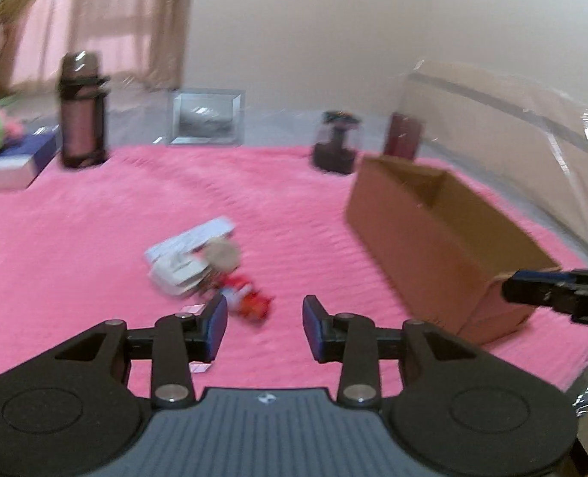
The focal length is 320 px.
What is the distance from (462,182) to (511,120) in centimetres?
91.0

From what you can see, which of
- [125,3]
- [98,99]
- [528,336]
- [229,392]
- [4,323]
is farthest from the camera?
[125,3]

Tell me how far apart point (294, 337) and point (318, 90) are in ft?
4.788

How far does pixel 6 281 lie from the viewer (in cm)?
31.1

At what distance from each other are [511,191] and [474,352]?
1360mm

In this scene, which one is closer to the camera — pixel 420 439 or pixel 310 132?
pixel 420 439

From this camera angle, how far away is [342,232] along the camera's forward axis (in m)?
0.581

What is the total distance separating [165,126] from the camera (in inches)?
37.59

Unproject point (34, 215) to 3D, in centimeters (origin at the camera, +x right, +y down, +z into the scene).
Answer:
(-47.9, -3.8, 45.0)

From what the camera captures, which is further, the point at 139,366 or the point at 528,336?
the point at 528,336

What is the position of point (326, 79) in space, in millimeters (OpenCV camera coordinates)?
(181, -816, 1508)

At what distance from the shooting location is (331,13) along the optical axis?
4.309 feet

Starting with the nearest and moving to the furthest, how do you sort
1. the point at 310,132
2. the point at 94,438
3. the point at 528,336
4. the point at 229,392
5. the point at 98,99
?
the point at 94,438, the point at 229,392, the point at 528,336, the point at 98,99, the point at 310,132

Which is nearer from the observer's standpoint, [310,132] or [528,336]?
[528,336]

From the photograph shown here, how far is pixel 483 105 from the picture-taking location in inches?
48.33

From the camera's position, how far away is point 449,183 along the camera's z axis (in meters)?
0.603

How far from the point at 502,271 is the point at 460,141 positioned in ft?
3.743

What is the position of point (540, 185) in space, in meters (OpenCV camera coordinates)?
(1.000, -0.194, 0.997)

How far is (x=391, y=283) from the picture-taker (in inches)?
18.32

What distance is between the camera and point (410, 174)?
0.590 metres

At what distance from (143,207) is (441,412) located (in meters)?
0.586

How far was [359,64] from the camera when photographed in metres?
1.521

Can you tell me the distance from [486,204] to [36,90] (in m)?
2.476
